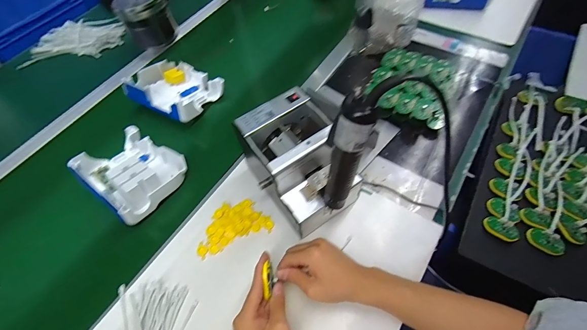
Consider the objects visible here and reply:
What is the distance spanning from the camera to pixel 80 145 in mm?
728

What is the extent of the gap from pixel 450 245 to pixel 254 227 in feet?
1.47

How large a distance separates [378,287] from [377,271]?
29 mm

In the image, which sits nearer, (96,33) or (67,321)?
(67,321)

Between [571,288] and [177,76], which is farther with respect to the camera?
[177,76]

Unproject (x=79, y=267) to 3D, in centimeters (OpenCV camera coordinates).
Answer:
(-47.2, 22.8, 67.0)

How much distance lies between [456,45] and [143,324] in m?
0.87

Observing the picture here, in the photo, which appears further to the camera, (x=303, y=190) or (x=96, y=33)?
(x=96, y=33)

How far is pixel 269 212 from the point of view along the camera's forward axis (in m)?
0.54

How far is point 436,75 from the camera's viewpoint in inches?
24.42

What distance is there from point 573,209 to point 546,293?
0.17 meters

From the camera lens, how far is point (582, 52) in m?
1.03

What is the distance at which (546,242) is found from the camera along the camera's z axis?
20.39 inches

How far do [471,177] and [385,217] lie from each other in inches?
10.92

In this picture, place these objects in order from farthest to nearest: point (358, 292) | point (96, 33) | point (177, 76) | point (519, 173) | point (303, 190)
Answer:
point (96, 33) → point (177, 76) → point (519, 173) → point (303, 190) → point (358, 292)

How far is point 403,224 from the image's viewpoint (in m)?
0.52

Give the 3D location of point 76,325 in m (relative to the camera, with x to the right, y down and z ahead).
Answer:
(-0.448, 0.332, 0.625)

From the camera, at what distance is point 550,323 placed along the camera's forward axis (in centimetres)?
33.6

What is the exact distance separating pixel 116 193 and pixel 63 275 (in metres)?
0.25

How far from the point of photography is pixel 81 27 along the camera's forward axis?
0.88 metres

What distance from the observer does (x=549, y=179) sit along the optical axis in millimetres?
573

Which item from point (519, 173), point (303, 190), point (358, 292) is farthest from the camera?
point (519, 173)

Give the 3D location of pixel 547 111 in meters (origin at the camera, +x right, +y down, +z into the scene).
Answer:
(0.549, -0.116, 0.655)
